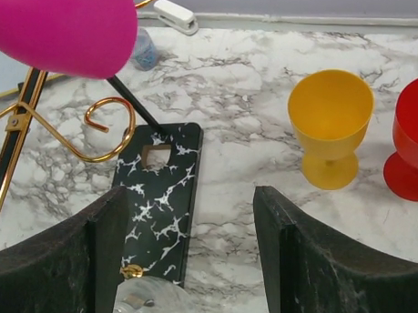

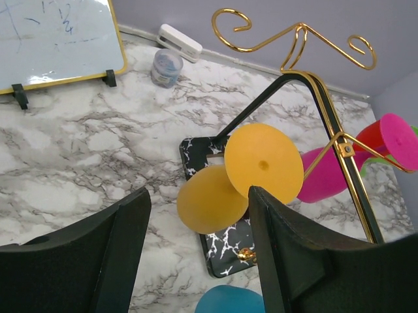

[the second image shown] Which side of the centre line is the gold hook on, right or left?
Right.
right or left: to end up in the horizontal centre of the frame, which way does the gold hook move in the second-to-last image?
Right.
